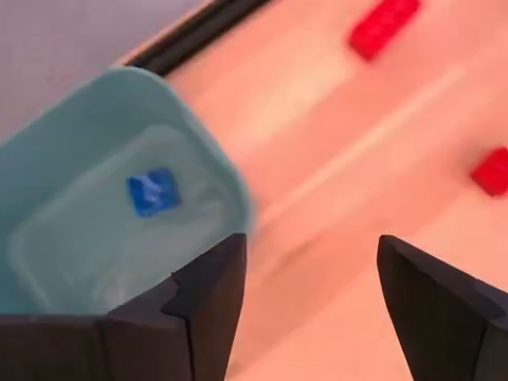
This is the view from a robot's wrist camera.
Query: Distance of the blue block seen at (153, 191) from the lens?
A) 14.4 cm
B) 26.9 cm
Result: B)
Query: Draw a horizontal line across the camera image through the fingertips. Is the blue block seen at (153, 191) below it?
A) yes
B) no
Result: B)
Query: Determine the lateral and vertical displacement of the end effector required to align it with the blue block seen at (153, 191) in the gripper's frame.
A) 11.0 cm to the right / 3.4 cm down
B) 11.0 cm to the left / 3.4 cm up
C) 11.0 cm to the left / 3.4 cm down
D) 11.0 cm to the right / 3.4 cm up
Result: C)
